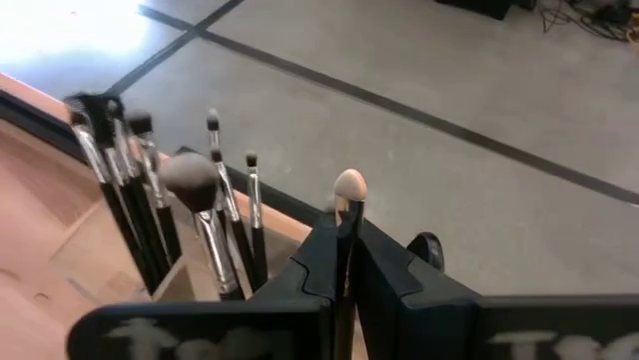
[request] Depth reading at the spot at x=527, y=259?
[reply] It's roughly 116 centimeters from the lens.
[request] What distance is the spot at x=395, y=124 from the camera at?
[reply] 149 centimeters.
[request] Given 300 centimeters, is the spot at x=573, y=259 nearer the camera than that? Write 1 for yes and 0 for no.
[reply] 1
